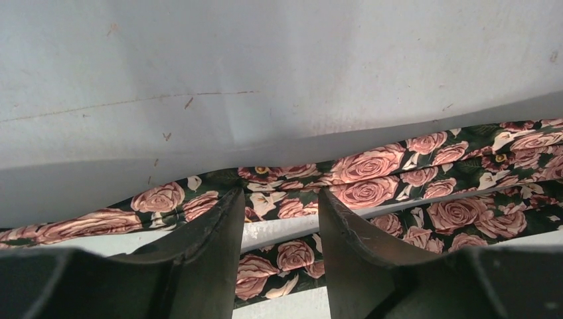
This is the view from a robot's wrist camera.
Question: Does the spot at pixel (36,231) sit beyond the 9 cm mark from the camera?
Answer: yes

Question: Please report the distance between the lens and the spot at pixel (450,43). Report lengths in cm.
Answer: 12.9

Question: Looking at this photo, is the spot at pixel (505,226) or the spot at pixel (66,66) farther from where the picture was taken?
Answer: spot at pixel (505,226)

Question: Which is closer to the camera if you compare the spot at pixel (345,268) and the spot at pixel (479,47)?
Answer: spot at pixel (345,268)

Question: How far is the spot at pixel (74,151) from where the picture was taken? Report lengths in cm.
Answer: 12.7

